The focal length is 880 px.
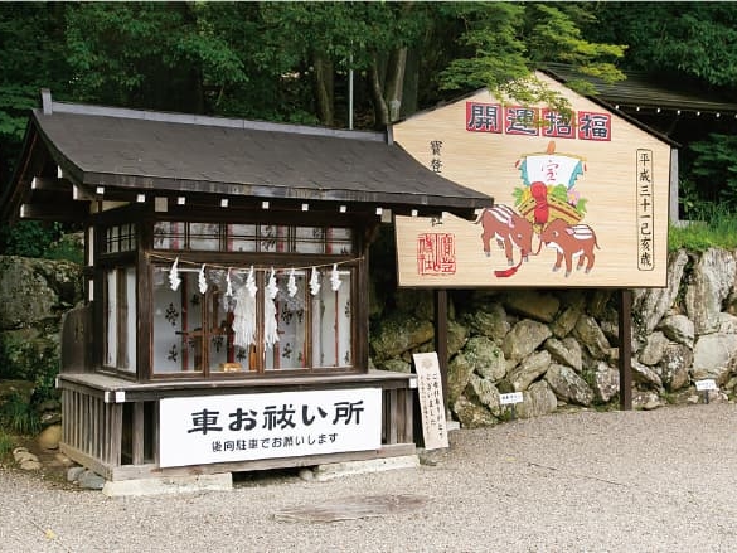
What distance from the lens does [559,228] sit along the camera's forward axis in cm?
1287

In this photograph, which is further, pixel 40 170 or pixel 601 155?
pixel 601 155

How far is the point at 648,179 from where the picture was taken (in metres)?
13.6

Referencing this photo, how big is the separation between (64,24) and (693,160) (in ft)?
44.1

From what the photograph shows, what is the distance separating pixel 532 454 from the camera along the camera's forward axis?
11.0 m

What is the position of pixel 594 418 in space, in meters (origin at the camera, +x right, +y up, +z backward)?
(3.43, -2.17, -13.42)

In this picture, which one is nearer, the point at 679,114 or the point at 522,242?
the point at 522,242

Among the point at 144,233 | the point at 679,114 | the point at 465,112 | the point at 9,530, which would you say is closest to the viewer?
the point at 9,530

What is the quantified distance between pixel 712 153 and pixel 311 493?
45.7 feet

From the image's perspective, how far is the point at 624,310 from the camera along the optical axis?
560 inches

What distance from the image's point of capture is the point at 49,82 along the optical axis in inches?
560

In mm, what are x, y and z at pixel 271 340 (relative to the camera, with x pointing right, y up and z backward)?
(-1071, -710, -9682)

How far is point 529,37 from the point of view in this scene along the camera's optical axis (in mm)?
13034

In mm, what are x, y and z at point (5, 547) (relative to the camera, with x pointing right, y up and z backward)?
(-2882, -2151, -6934)

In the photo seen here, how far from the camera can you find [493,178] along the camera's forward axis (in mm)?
12424

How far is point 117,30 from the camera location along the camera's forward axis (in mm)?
12250

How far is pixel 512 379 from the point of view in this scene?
13.9 metres

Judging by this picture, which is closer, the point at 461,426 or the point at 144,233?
the point at 144,233

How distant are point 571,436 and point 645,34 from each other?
10719 millimetres

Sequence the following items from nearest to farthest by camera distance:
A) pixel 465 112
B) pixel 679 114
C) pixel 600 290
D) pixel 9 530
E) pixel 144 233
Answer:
pixel 9 530
pixel 144 233
pixel 465 112
pixel 600 290
pixel 679 114

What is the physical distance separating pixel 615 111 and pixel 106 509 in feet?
30.8

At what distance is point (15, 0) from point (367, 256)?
8753mm

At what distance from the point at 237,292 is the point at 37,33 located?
26.1 feet
